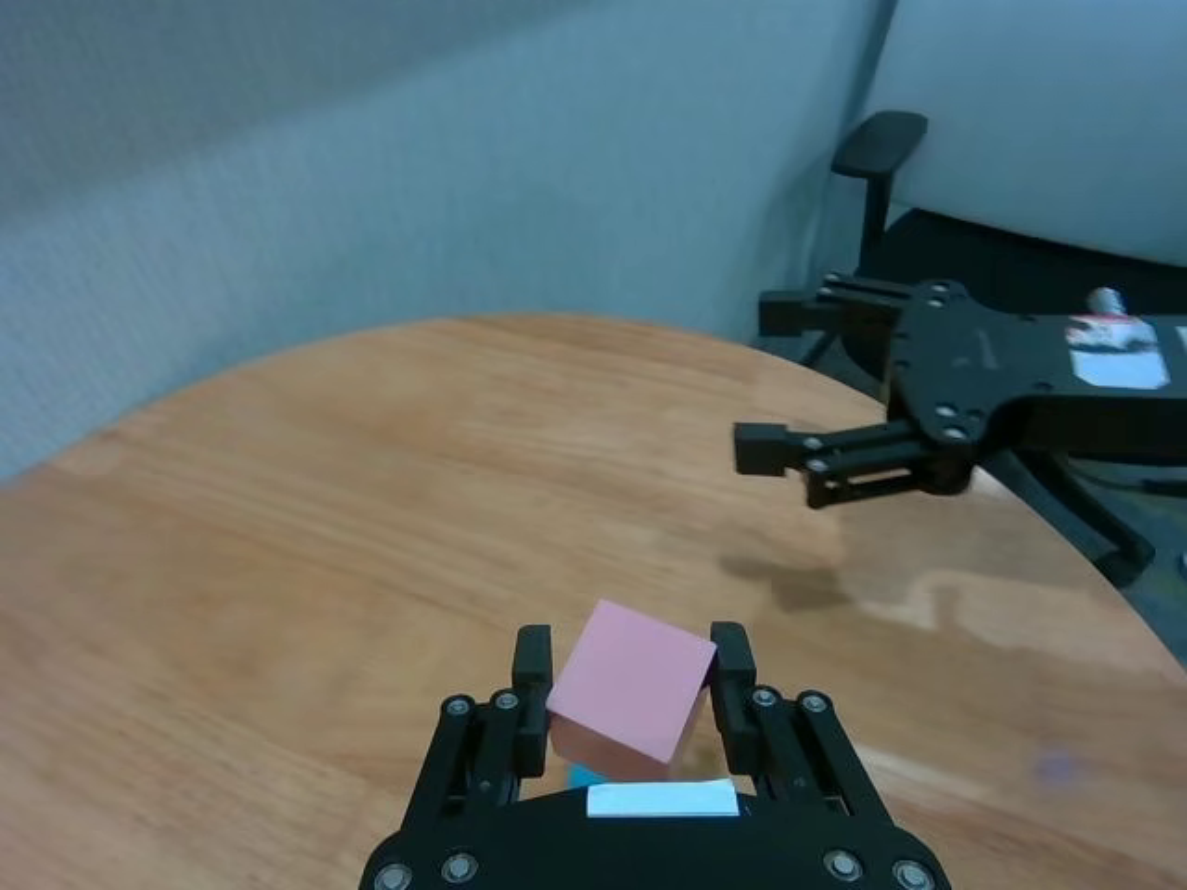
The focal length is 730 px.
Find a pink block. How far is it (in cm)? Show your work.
Position in the image: (624, 703)
Edge pixels: (595, 771), (659, 622)
Apparent size = √((659 − 595)² + (771 − 622)²) = 162 px
Actual size ≈ 3.7 cm
Distance from the camera = focal length × actual size ÷ apparent size = 730 × 3.7 ÷ 162 = 16.7 cm
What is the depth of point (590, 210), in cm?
72.1
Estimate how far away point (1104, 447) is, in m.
0.235
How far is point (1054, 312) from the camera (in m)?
1.008
